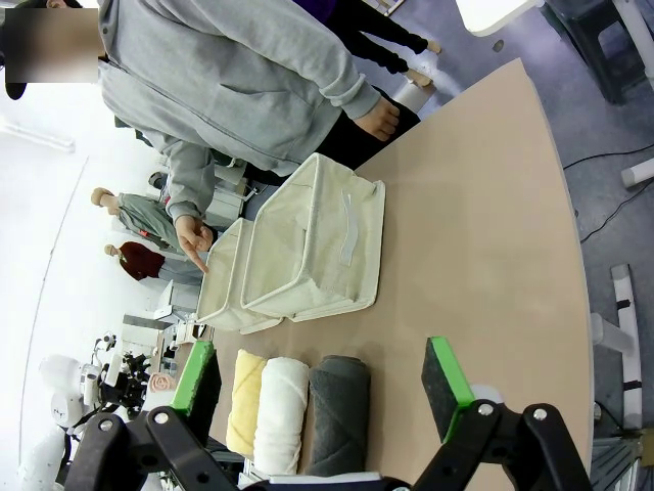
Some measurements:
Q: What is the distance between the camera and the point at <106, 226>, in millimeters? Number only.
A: 5195
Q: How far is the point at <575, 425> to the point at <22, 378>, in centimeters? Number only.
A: 527.4
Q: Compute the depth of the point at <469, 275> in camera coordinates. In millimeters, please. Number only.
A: 414
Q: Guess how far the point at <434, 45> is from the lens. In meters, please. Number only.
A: 1.871
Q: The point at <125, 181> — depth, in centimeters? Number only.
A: 571.2
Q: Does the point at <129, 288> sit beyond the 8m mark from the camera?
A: No.
